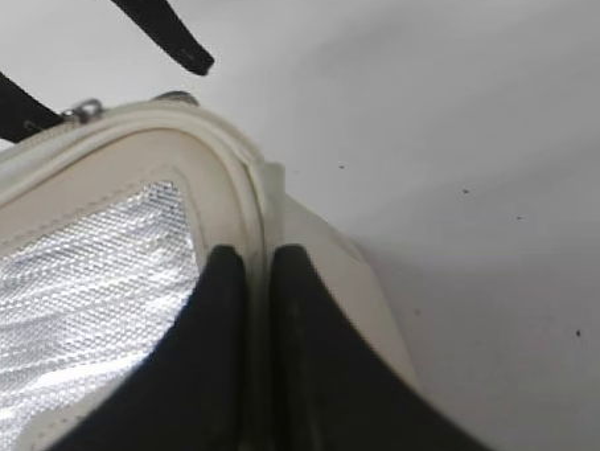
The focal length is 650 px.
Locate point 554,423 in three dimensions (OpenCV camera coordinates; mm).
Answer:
(88, 68, 239)

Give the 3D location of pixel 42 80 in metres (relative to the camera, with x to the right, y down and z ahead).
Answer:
(-0.143, -0.081, 0.351)

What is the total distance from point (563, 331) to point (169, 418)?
0.204m

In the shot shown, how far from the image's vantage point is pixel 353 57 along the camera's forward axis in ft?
0.956

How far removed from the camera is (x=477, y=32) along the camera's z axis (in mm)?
275

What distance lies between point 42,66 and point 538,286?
10.90 inches

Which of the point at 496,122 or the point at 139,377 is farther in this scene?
the point at 496,122

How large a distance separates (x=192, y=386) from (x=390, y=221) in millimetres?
202

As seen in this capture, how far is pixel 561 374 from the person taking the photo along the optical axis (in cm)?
24.1

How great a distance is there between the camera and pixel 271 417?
0.325 feet

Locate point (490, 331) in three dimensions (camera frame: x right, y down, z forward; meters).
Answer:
(0.071, 0.039, 0.252)

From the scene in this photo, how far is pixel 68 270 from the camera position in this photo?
6.59 inches

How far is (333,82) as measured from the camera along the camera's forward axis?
0.959 feet

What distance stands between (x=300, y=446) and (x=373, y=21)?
0.833 ft

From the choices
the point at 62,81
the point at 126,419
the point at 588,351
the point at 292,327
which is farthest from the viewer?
the point at 62,81

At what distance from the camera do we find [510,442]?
0.797 feet

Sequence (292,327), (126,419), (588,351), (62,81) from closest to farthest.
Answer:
(126,419), (292,327), (588,351), (62,81)

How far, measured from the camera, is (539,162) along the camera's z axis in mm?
257

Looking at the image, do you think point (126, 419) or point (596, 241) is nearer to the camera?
point (126, 419)

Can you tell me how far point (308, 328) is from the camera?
3.57 inches

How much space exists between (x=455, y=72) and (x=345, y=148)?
0.056 m

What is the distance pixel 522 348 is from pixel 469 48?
123 millimetres

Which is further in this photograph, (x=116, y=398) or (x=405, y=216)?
(x=405, y=216)
